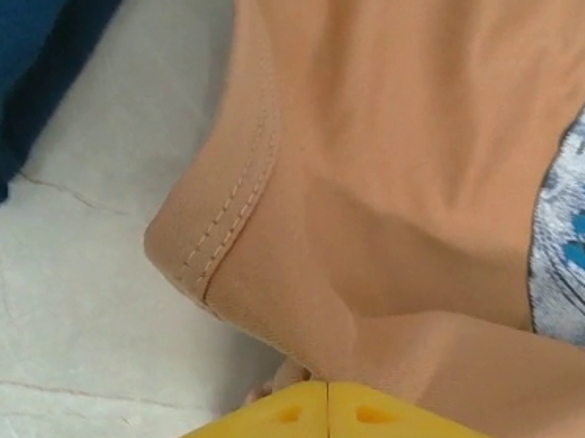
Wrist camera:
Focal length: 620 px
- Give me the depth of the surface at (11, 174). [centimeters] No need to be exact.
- approximately 16 centimetres
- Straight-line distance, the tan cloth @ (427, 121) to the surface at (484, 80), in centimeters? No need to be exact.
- approximately 2 centimetres
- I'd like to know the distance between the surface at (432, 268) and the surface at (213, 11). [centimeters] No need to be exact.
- approximately 10 centimetres
